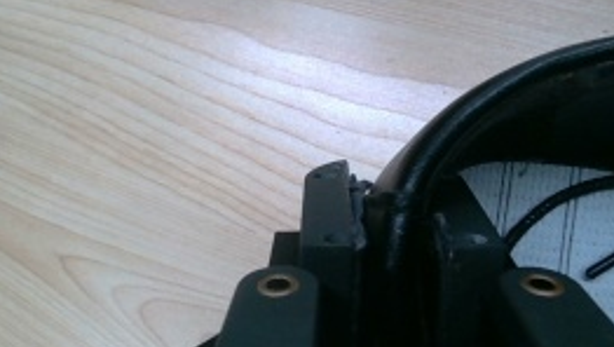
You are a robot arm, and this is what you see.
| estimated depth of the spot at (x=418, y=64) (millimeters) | 172 |
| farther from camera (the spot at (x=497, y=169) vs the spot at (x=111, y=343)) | spot at (x=111, y=343) |
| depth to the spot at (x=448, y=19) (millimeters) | 170 |
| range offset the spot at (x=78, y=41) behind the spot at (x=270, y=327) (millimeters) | 173 |
